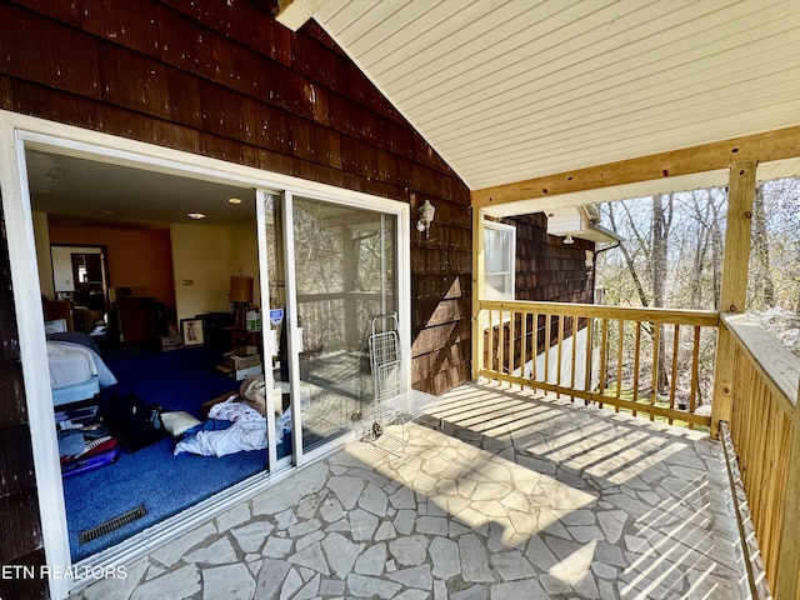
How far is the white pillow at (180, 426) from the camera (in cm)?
315.8
